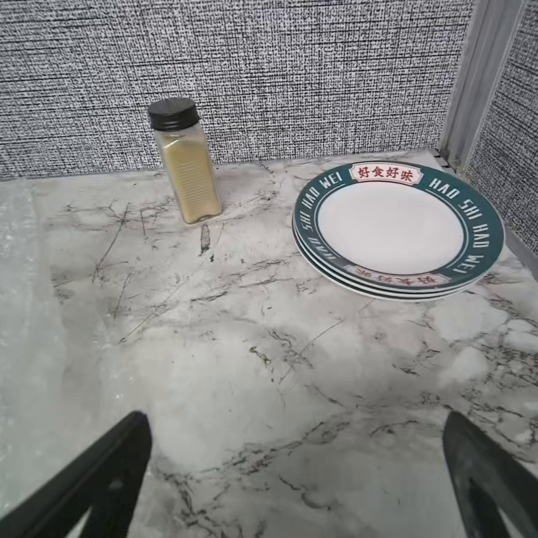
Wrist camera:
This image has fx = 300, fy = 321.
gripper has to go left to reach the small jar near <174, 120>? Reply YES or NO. YES
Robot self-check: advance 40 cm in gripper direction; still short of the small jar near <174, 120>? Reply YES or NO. NO
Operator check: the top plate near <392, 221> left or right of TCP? right
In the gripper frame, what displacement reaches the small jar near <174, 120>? 10.9 cm to the left / 7.3 cm up / 22.2 cm forward
